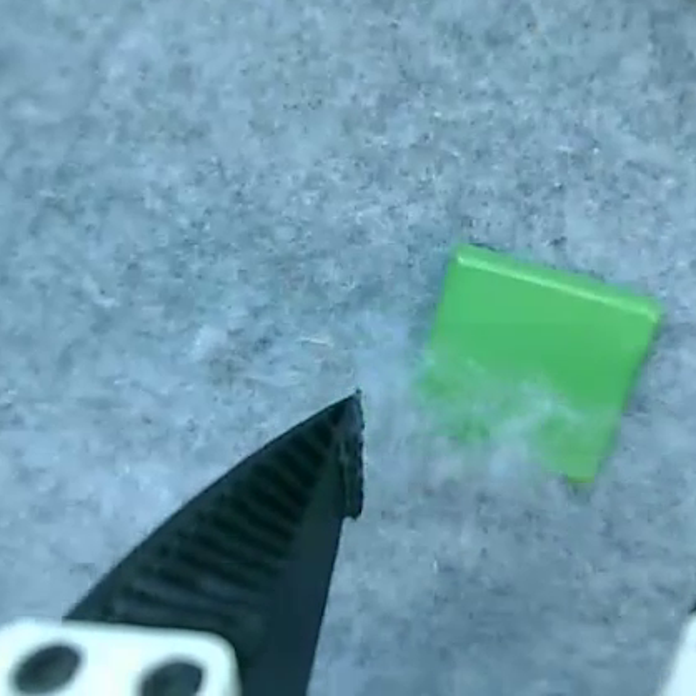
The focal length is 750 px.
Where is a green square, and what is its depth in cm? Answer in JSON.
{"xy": [538, 347], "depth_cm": 12.4}
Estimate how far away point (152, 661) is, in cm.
7.1
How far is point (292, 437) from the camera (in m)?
0.113
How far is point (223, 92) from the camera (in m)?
0.121
